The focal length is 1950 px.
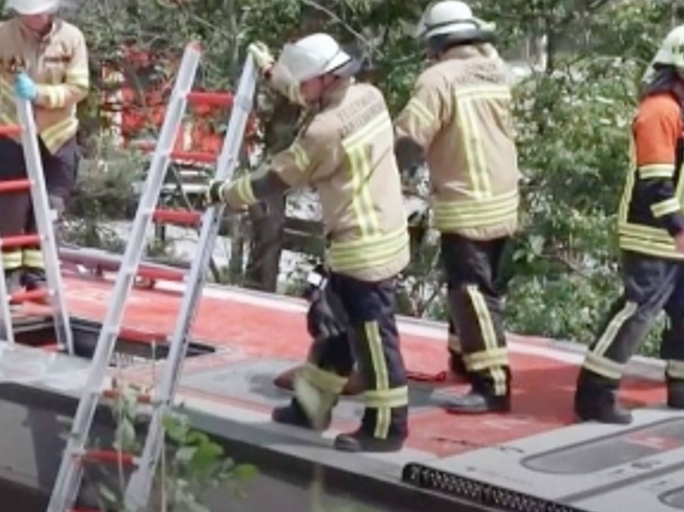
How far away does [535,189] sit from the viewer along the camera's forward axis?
12.3 meters

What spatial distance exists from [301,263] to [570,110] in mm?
2993

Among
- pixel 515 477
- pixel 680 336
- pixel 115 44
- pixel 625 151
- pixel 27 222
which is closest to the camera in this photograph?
pixel 515 477

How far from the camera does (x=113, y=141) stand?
615 inches

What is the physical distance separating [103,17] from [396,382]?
350 inches

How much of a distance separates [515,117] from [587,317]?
4.61 feet

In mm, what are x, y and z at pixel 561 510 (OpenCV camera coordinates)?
(540, 629, 4810)

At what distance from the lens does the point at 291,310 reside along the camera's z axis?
26.2 ft

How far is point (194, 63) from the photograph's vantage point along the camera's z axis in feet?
20.5

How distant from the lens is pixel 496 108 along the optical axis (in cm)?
649

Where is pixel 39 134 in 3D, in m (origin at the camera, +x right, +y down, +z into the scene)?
(-1.20, -0.48, 7.72)

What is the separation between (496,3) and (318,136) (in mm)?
7504

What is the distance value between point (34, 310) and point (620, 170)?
5.48 meters

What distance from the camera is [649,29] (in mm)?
12403

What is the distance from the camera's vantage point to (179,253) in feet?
49.5

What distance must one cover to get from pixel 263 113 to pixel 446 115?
24.3ft

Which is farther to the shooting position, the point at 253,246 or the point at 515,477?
the point at 253,246

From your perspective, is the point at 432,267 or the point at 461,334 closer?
the point at 461,334

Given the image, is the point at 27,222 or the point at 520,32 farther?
the point at 520,32

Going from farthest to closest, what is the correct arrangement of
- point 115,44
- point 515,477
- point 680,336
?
point 115,44 > point 680,336 > point 515,477

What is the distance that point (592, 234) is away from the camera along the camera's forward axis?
38.9ft

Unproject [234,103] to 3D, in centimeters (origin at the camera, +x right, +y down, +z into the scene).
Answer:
(-33, -47, 606)

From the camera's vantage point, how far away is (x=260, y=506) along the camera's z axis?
5.27 metres
